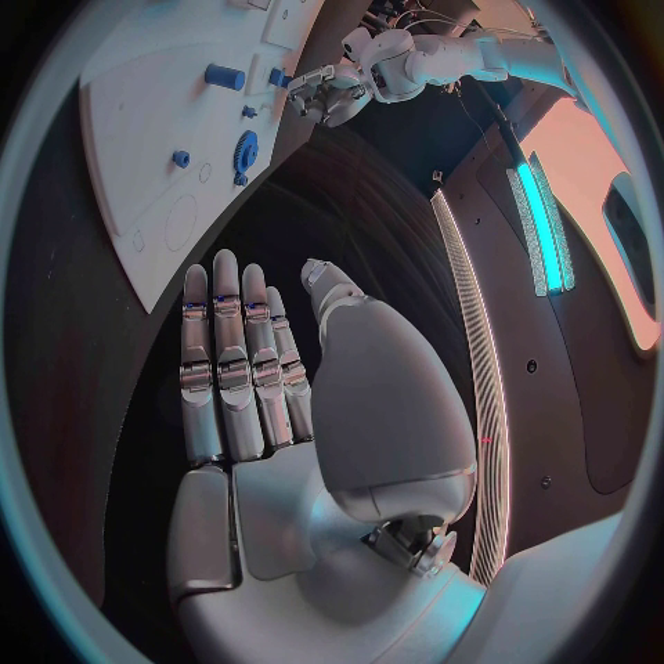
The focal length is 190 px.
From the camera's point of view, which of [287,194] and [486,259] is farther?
[486,259]

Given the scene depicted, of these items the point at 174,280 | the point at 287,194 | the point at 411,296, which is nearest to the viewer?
the point at 174,280

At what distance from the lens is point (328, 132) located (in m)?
1.446

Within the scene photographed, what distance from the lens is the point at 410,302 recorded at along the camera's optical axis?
3.674 feet

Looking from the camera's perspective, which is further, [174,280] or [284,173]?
[284,173]

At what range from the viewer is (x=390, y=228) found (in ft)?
4.344

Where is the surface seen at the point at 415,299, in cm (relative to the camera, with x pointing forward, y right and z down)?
(117.6, 60.0, -17.2)

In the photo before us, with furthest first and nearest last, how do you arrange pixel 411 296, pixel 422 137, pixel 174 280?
pixel 422 137, pixel 411 296, pixel 174 280

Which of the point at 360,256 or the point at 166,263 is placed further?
the point at 360,256

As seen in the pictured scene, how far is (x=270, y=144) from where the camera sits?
13.06 inches

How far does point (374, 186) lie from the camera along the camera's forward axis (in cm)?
147.7

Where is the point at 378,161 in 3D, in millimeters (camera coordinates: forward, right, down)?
(1916, 637, -1709)

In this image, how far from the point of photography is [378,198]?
4.637 ft

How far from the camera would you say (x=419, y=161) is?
92.10 inches

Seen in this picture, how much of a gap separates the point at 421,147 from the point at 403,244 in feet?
6.982

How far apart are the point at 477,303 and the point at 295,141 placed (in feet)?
6.729

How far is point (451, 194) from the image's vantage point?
228.3cm

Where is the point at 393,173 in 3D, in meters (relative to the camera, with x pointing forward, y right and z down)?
(2.073, 0.888, -1.699)

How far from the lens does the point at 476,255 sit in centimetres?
170.6

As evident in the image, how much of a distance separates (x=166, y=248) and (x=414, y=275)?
1425 mm

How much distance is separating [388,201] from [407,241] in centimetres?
38.3

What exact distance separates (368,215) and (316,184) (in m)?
0.420

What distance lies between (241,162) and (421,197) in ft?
10.531
